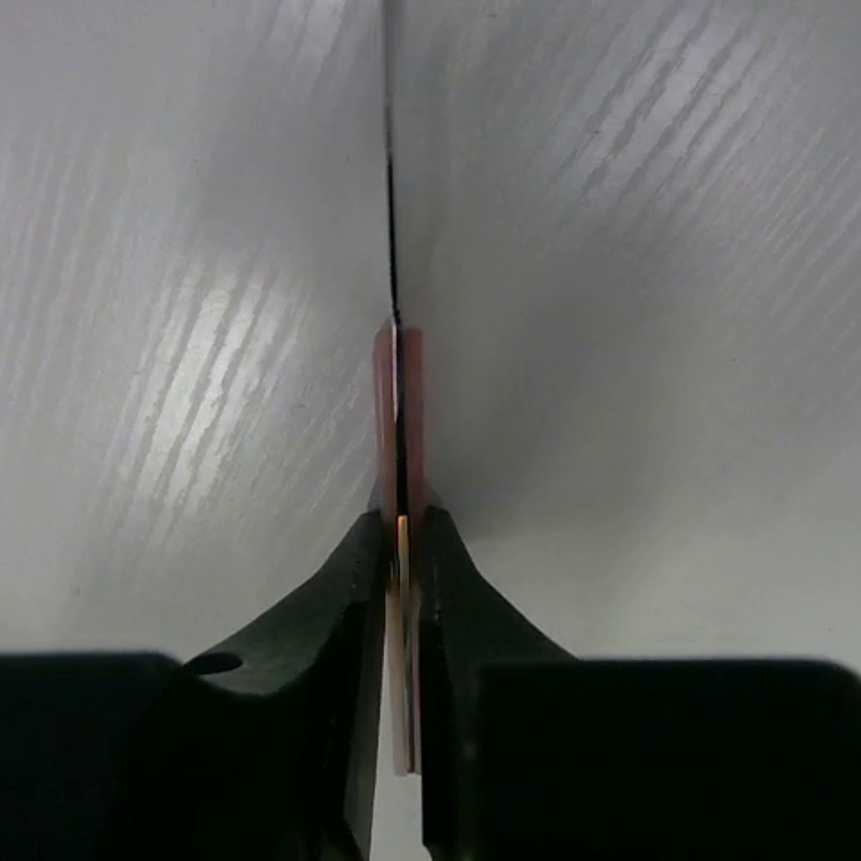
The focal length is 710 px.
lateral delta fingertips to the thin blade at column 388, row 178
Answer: left 0.2cm
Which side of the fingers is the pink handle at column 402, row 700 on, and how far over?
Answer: left 0.2cm
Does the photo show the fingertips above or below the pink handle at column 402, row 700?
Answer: above
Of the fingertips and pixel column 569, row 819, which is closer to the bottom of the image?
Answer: pixel column 569, row 819
